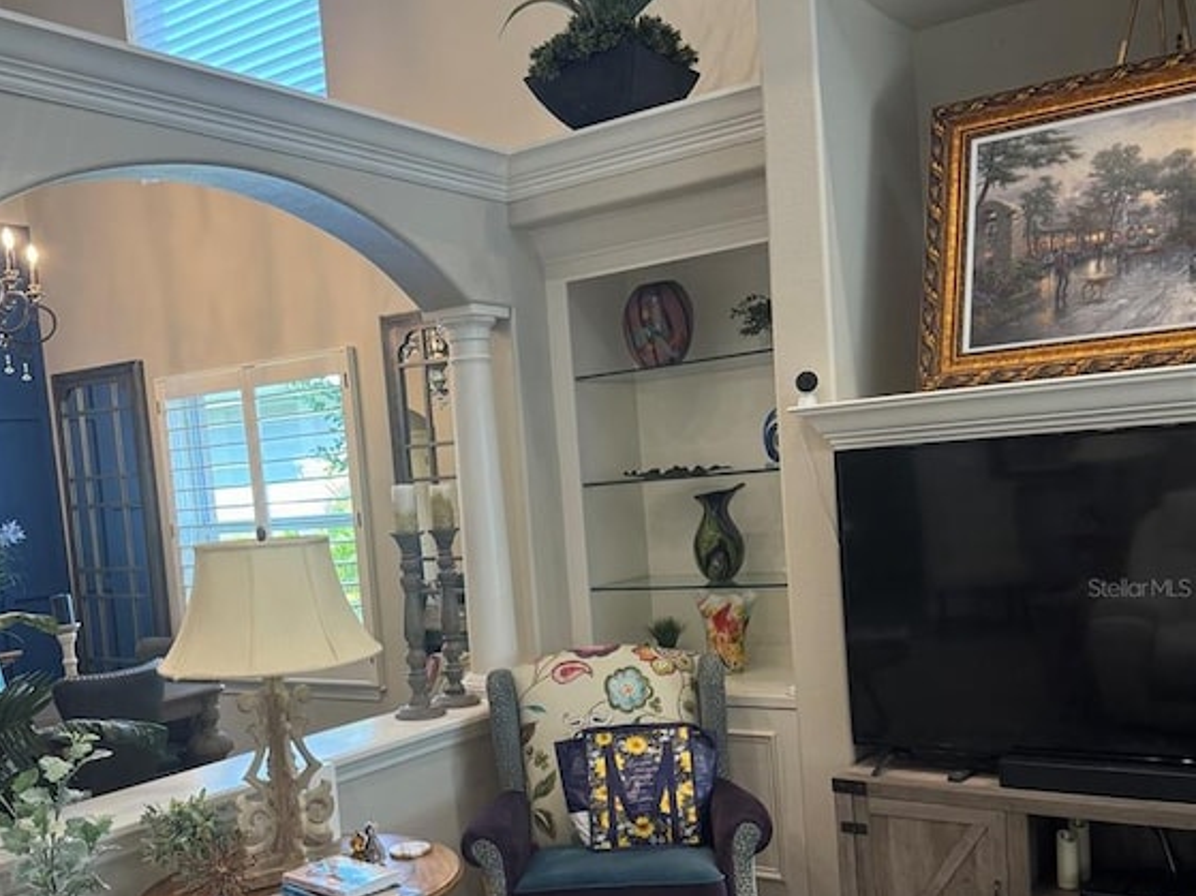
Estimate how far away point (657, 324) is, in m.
4.484
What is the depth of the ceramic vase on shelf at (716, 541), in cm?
439.5
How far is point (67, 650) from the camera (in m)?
6.355
